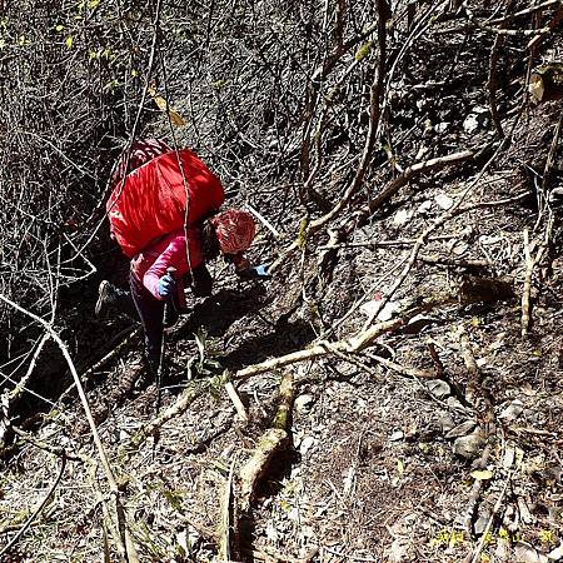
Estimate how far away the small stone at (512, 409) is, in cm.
272.5
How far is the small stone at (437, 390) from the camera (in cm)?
297.1
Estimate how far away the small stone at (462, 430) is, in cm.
277.7
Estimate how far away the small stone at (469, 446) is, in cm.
270.0
